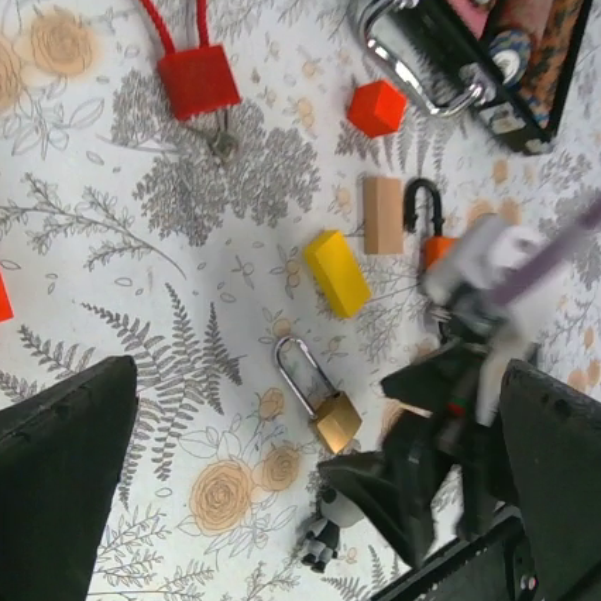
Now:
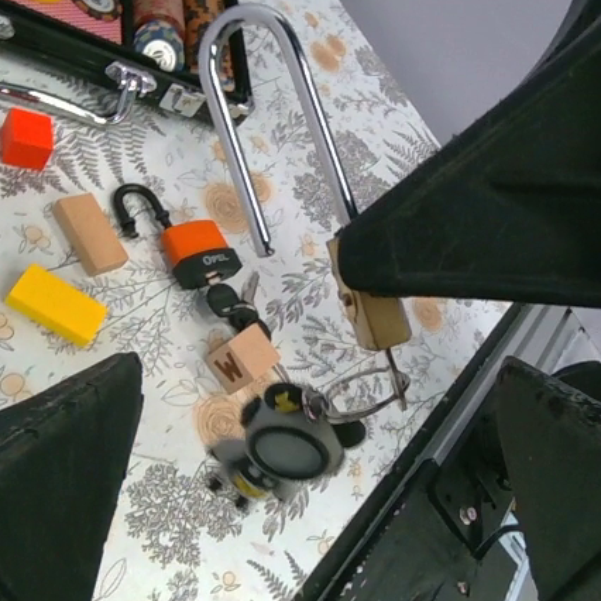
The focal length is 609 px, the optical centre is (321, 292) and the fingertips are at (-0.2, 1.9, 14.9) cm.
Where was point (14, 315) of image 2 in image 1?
[304, 267]
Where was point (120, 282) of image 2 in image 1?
[383, 268]
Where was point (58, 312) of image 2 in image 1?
[336, 277]
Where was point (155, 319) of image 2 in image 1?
[393, 312]
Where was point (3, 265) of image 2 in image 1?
[313, 218]
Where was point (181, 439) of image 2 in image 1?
[367, 425]
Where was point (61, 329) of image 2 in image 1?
[331, 294]
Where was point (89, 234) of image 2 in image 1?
[384, 216]
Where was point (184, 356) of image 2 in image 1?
[398, 354]
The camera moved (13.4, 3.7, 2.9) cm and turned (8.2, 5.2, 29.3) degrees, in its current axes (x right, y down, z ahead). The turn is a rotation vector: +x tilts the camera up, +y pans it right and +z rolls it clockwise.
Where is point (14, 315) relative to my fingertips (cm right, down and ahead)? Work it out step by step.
Same point in image 1: (304, 267)
Lens distortion: small
Without the rotation = (304, 267) rotated by (-8.2, -5.2, -29.3) degrees = (262, 376)
Disparity in x = 262 − 14 = 248 px
Pixels from centre = 262 − 321 = -59 px
Depth = (focal length × move right − pixels from centre × move ahead) / disparity = (609 × 13.4 − (-59) × 2.9) / 248 = (8160.6 − (-171.1)) / 248 = 8331.7 / 248 = 33.6 cm
Right of the camera ≈ -17.1 cm
Down from the camera ≈ 1.3 cm
Offset = (right, down, depth) − fingertips = (-17.1, 1.3, 33.6) − (-0.2, 1.9, 14.9) = (-16.9, -0.6, 18.7) cm
Between the fingers? no
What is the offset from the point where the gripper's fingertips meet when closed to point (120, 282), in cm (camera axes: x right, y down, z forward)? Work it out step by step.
Same point in image 1: (383, 268)
Lens distortion: small
Without the rotation = (383, 268) rotated by (-8.2, -5.2, -29.3) degrees = (332, 338)
Disparity in x = 332 − 120 = 212 px
Pixels from centre = 332 − 321 = 11 px
Depth = (focal length × move right − pixels from centre × move ahead) / disparity = (609 × 13.4 − 11 × 2.9) / 212 = (8160.6 − 31.9) / 212 = 8128.7 / 212 = 38.3 cm
Right of the camera = (x − centre x) × depth / focal length = (120 − 321) × 38.3 / 609 = -12.6 cm
Down from the camera = (y − centre y) × depth / focal length = (282 − 292) × 38.3 / 609 = -0.6 cm
Offset = (right, down, depth) − fingertips = (-12.6, -0.6, 38.3) − (-0.2, 1.9, 14.9) = (-12.4, -2.5, 23.4) cm
Between the fingers? no
